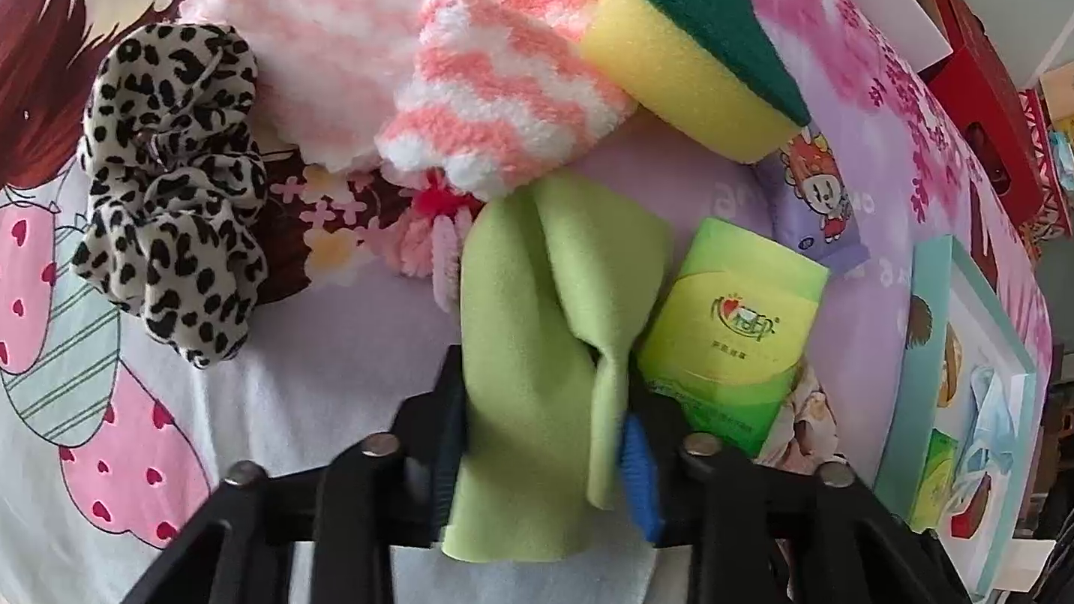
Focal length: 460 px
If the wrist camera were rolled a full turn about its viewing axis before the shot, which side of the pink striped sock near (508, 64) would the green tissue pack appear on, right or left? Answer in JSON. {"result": "right"}
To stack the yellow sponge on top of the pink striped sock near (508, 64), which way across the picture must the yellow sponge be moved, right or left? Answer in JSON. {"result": "left"}
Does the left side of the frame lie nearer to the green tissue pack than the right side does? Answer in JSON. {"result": "no"}
